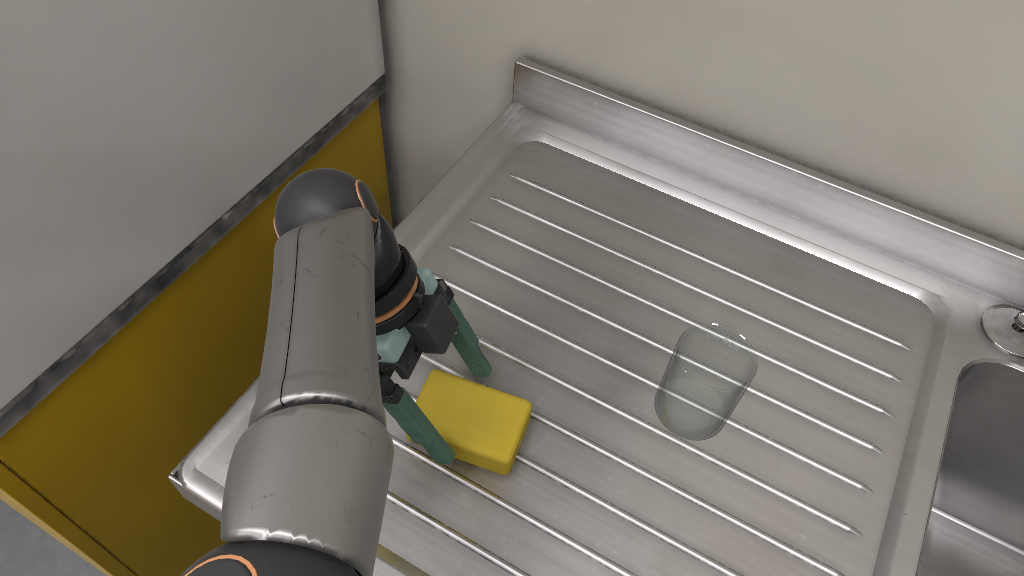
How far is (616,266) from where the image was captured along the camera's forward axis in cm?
81.1

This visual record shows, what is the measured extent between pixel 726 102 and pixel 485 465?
48.8cm

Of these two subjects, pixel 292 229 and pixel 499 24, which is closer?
pixel 292 229

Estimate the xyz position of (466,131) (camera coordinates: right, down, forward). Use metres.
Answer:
(-0.067, -0.230, 1.080)

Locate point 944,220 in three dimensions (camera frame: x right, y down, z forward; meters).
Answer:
(0.464, -0.072, 0.787)

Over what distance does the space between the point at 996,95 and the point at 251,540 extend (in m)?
0.733

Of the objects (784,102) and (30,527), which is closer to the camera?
(784,102)

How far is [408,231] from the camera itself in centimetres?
81.7

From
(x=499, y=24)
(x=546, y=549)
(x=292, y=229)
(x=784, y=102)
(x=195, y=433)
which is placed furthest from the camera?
(x=195, y=433)

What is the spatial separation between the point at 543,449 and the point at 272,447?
0.391 meters

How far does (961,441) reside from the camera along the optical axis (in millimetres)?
853

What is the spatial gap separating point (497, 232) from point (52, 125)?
0.434 metres

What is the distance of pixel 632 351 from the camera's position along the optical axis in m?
0.744

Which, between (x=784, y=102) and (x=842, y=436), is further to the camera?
(x=784, y=102)

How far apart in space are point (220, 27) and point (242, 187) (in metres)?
0.202

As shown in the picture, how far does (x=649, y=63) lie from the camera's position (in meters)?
0.844

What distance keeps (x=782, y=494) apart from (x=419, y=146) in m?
0.756

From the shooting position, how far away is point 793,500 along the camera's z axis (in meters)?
0.653

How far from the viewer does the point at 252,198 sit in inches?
35.99

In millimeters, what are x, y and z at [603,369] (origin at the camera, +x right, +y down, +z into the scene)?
(91, 81, 729)

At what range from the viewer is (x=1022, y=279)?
2.542 ft

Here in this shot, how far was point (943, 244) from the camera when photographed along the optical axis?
793 millimetres

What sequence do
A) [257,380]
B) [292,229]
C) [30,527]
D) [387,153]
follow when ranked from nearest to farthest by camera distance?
[292,229], [257,380], [387,153], [30,527]
